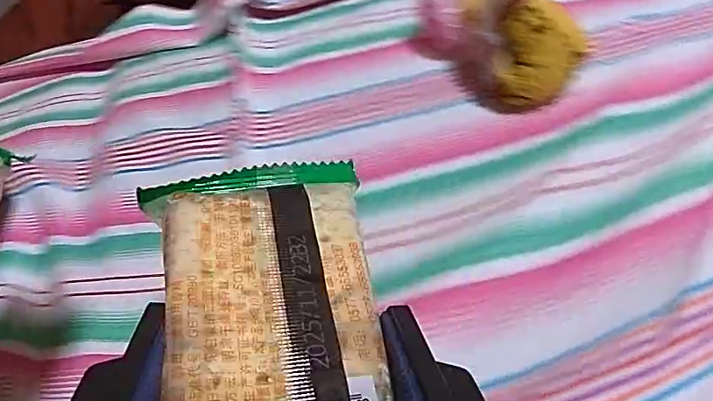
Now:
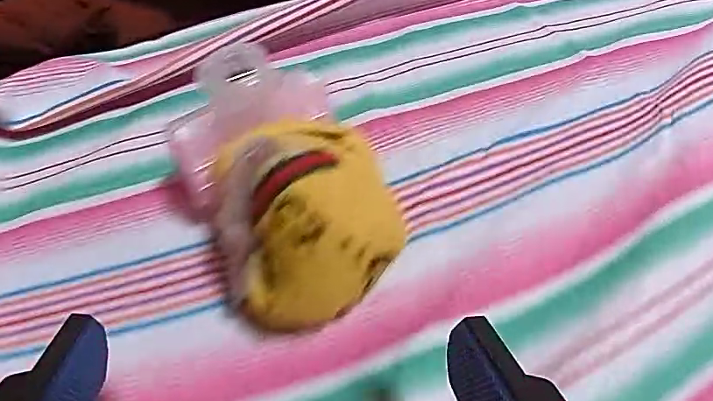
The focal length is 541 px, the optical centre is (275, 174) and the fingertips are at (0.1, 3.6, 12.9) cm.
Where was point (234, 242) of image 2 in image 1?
[489, 45]
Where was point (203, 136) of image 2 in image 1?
out of view
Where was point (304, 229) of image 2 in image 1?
[541, 24]
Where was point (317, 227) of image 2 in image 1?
[548, 25]
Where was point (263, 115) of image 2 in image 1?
out of view
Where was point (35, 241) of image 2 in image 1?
[311, 74]
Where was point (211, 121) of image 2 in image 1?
out of view
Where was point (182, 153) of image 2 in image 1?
[432, 8]
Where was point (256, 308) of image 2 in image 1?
[504, 87]
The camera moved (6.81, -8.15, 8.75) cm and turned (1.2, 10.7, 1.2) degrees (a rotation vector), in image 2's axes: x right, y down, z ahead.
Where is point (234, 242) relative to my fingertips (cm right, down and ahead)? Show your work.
Same point in image 1: (489, 45)
Lens distortion: too large to triangulate
Depth ~ 17.3 cm
Right of the camera = (x - centre x) * depth / focal length = (234 - 275) * 17.3 / 541 = -1.3 cm
Down from the camera = (y - centre y) * depth / focal length = (242 - 174) * 17.3 / 541 = 2.2 cm
Offset = (right, down, depth) - fingertips = (-1.3, 2.2, 17.3) - (0.1, 3.6, 12.9) = (-1.4, -1.4, 4.4) cm
Between the fingers? no
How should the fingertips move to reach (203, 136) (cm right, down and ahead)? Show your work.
Same point in image 1: out of view, so can't triangulate
Depth ~ 19.7 cm
Right of the camera = (x - centre x) * depth / focal length = (203 - 275) * 19.7 / 541 = -2.6 cm
Down from the camera = (y - centre y) * depth / focal length = (136 - 174) * 19.7 / 541 = -1.4 cm
Offset = (right, down, depth) - fingertips = (-2.6, -1.4, 19.7) - (0.1, 3.6, 12.9) = (-2.7, -5.0, 6.8) cm
Between the fingers? no
